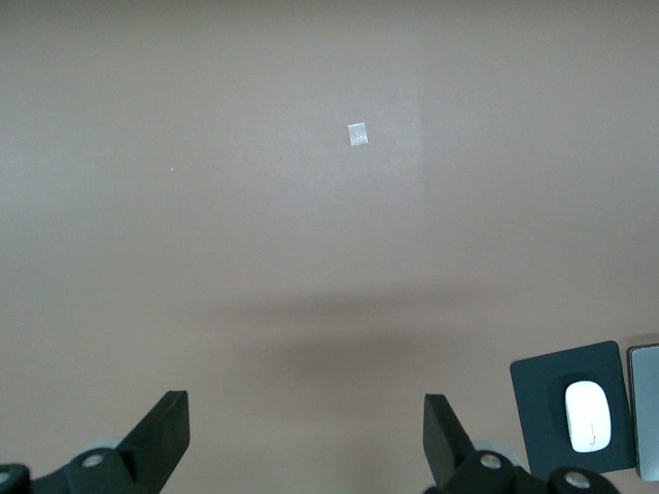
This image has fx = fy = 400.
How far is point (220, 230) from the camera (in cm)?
59.6
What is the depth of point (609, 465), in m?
0.609
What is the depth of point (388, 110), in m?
0.567
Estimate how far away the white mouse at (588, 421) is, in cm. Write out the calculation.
Actual span ≈ 10.6 cm
Endpoints: (583, 381), (593, 451)
Apparent span = √((593 − 583)² + (451 − 381)²) = 71 px
Distance from the camera = focal length × actual span / apparent span = 400 × 10.6 / 71 = 59.7 cm
